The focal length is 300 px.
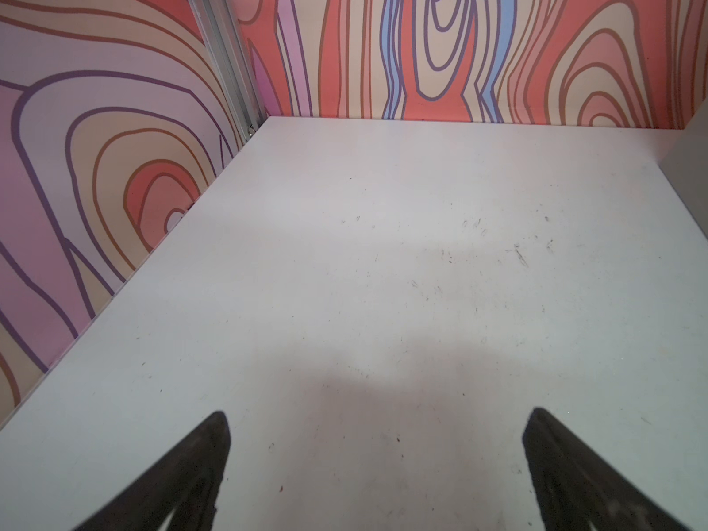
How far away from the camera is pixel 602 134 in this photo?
313 mm

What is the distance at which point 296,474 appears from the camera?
0.511 ft

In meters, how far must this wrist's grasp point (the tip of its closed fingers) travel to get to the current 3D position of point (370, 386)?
0.085

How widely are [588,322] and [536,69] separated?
30.7cm

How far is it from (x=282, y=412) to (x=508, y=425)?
0.125 meters

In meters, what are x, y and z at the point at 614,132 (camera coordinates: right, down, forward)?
(0.296, -0.141, 0.314)

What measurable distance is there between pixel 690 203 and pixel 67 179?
0.526m

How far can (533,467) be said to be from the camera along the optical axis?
0.084m

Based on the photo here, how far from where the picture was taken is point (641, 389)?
154 millimetres

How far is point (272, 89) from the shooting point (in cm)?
44.2

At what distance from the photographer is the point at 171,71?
0.344m

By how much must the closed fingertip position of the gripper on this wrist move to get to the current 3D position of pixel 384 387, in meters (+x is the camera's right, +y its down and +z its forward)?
(0.013, 0.018, 0.081)

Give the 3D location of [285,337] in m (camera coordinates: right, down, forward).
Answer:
(-0.046, 0.045, 0.206)

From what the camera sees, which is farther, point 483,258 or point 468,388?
point 483,258

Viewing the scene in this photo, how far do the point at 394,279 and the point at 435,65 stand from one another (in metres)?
0.292

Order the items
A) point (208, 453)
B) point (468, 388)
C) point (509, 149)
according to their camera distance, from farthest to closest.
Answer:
point (509, 149), point (468, 388), point (208, 453)

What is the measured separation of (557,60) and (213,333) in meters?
0.444

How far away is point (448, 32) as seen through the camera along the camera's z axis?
33.9cm

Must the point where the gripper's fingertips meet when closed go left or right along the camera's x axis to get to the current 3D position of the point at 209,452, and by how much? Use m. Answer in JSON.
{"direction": "left", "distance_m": 0.048}

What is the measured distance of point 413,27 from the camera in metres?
0.345

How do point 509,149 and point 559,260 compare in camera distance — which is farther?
point 509,149

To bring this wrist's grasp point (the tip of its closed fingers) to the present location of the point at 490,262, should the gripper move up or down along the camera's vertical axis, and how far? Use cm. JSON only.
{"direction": "up", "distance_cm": 5.1}

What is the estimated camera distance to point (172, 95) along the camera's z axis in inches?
13.80

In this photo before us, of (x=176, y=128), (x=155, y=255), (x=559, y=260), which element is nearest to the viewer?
(x=559, y=260)

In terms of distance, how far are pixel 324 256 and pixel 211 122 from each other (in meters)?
0.289

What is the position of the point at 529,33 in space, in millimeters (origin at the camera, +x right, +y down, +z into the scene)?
(199, -246, 319)
